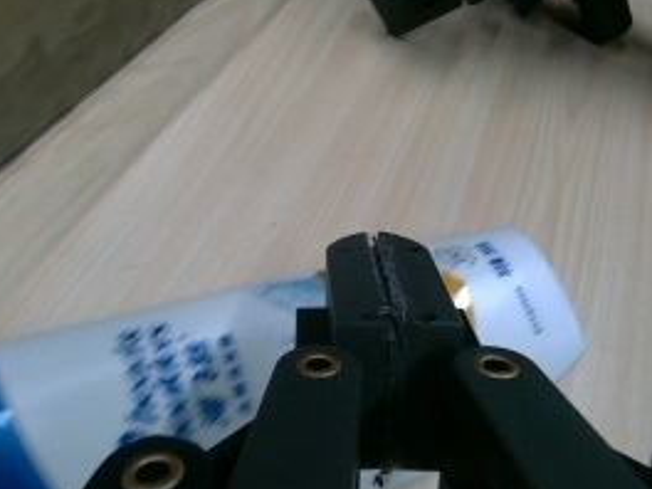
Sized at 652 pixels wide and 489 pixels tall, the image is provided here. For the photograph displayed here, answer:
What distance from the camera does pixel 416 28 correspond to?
0.859ft

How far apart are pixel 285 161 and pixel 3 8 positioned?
10.2 centimetres

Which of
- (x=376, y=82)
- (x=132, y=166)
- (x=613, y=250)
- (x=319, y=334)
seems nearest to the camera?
(x=319, y=334)

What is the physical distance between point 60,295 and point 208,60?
12.5 centimetres

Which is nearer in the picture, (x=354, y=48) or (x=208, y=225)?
(x=208, y=225)

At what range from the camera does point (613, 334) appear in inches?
7.63

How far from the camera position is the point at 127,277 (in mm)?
169

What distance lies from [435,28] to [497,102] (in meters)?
0.060

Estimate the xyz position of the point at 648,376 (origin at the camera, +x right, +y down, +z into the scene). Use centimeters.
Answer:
(11.3, 4.6, 18.7)

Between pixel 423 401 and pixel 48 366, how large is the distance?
0.086 meters

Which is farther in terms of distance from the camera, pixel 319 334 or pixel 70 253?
pixel 70 253

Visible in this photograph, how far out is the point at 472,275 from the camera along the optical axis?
15.5 cm

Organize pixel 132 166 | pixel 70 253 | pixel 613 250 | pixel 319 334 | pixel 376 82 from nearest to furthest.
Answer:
pixel 319 334 < pixel 70 253 < pixel 132 166 < pixel 613 250 < pixel 376 82

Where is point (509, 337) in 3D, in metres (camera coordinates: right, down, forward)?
(0.050, 0.025, 0.145)

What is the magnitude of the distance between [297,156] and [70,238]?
0.088 meters

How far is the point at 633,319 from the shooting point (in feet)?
0.655

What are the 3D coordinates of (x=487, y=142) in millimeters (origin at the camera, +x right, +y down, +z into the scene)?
(72, -46, 240)

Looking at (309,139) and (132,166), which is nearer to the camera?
(132,166)

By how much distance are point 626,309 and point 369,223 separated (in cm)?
10.2

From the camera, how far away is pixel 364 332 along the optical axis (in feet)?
0.258

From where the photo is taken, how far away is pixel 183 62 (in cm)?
23.1

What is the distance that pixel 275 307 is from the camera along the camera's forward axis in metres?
0.130

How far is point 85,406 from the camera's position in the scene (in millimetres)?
115
